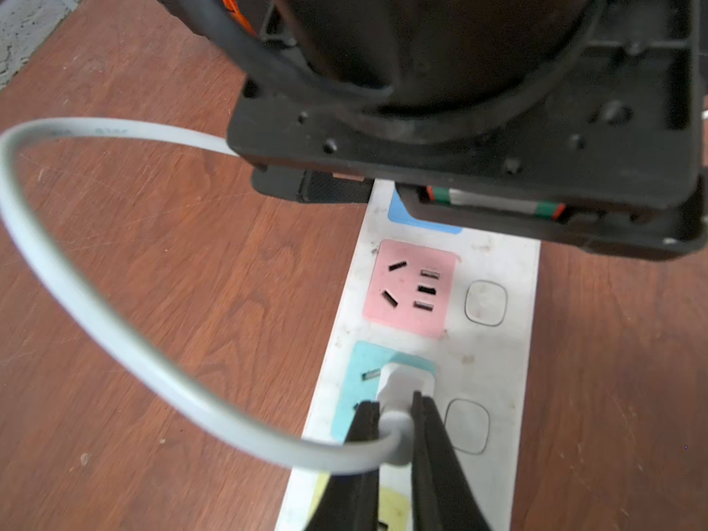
> gripper pushed 57 mm where it points... still short of the power strip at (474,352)? Reply YES or NO.
NO.
> Is the white plug higher or lower than the gripper's aim point in the wrist camera, and by what distance? Tell me briefly.
About 8 mm up.
> Sideways move to line up with the white plug, please. Tell me briefly.
Approximately 3 mm to the left.
